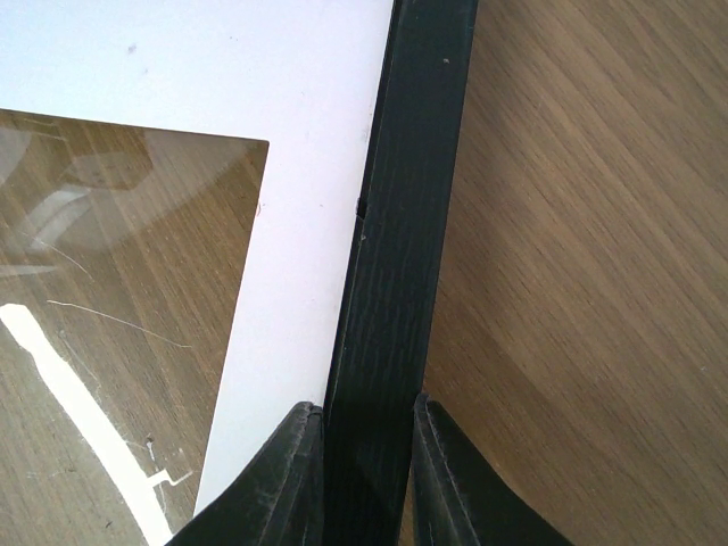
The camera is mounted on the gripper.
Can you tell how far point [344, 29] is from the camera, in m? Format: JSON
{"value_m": 0.13}
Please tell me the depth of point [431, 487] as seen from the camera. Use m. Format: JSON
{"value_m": 0.07}
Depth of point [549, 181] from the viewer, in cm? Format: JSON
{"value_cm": 12}
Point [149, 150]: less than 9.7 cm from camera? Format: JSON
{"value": false}
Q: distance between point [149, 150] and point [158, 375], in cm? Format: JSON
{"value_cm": 7}
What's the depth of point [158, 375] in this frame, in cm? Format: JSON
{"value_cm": 12}
